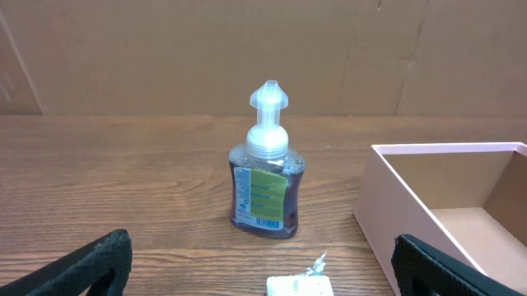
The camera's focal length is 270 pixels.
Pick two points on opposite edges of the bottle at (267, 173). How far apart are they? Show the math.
True span ~ 17.3 cm
Edges: (267, 80), (267, 236)
Apparent span = 236 - 80 = 156 px
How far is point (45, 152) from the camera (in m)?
0.456
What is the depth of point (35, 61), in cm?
52.5
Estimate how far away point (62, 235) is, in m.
0.305
